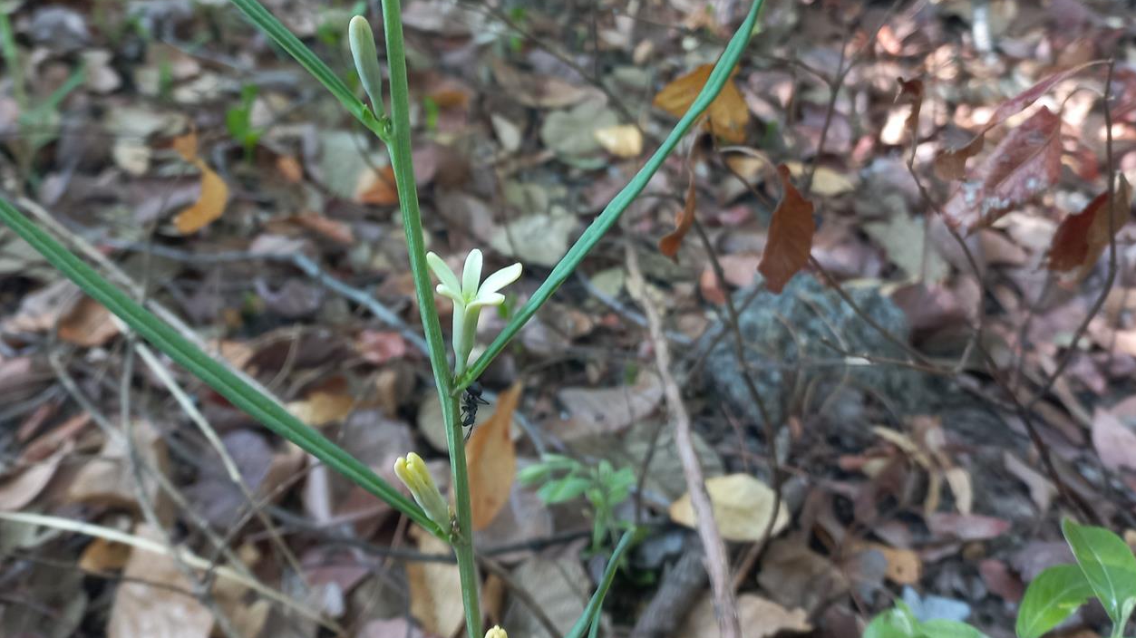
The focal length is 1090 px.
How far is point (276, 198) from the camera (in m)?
0.54
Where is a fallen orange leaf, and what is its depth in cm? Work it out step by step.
Pixel: (492, 460)
Edge pixels: (480, 527), (509, 387)
Span in pixels = √((509 − 480)² + (527 − 387)²) = 143 px
Actual span ≈ 4.9 cm
Depth = focal length × actual span / span in pixels = 1090 × 4.9 / 143 = 37.3 cm
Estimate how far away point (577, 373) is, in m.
0.47
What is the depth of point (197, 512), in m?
0.40
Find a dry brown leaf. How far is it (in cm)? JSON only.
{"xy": [157, 615], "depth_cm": 37.0}
